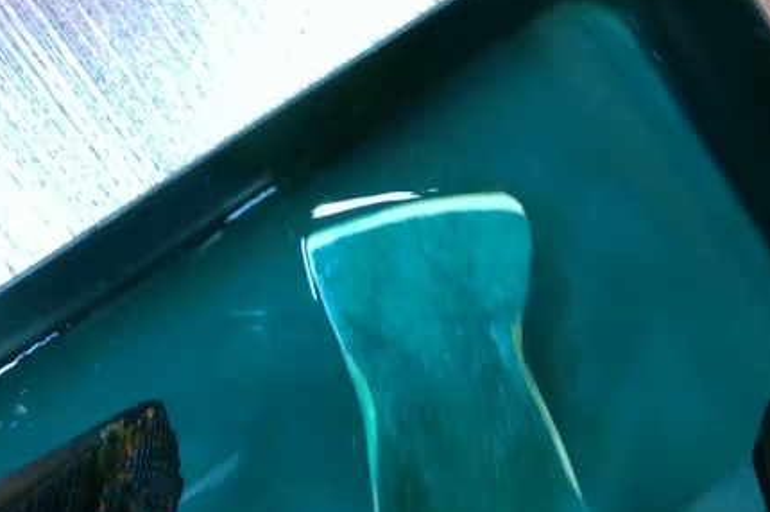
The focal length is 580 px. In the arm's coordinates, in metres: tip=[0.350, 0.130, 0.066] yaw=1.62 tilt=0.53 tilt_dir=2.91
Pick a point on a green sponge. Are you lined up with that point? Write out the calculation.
Green sponge: pixel (421, 265)
Where the gripper would land: (434, 381)
Offset right in the image ≈ -0.004 m
Offset up in the image ≈ 0.027 m
Image right, in the arm's axes = (cos(yaw), sin(yaw)) = (cos(1.62), sin(1.62)) = (-0.049, 0.999)
Image up, in the arm's axes = (-sin(yaw), cos(yaw)) = (-0.999, -0.049)
Move = offset right × image right + offset up × image up = -0.004 × (-0.049, 0.999) + 0.027 × (-0.999, -0.049) = (-0.027, -0.005) m
Target = tip + move = (0.350, 0.130) + (-0.027, -0.005) = (0.323, 0.125) m
Length of the move = √((-0.027)² + (-0.005)²) = 0.027 m
Lined up (within 0.02 m)? 0.027 ≥ 0.02, so no
